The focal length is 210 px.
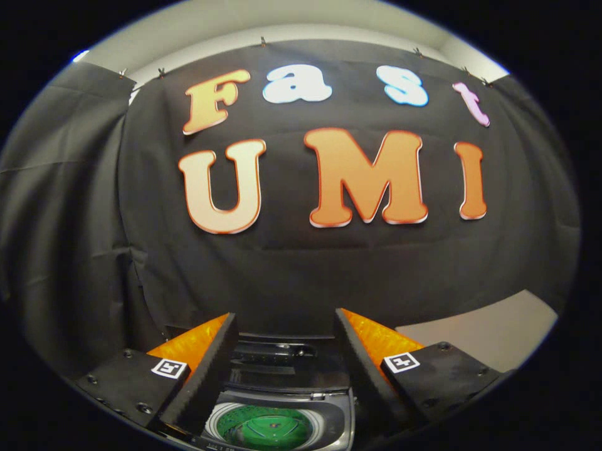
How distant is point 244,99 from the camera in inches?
22.79

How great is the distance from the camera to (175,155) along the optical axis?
620mm

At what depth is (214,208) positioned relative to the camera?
2.028ft

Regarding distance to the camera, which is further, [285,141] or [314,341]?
[285,141]

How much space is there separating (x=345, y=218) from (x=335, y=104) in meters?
0.431

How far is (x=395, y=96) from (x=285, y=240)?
70.4 centimetres

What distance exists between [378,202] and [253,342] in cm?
50.5

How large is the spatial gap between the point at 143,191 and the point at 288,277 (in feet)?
2.160

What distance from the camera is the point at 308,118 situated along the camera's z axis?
1.842 feet

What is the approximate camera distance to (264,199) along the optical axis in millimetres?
596

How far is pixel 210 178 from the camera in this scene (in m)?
0.612

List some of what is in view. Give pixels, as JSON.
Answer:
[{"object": "washing machine", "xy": [285, 401]}, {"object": "drum", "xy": [262, 428]}]

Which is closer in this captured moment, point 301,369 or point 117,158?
point 301,369

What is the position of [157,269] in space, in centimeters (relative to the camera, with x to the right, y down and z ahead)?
(-55.9, 19.4, 64.3)

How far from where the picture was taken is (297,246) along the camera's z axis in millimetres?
603

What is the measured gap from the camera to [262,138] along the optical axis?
22.78 inches

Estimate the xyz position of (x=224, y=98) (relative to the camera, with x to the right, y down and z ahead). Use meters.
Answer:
(-0.267, -0.548, 0.585)
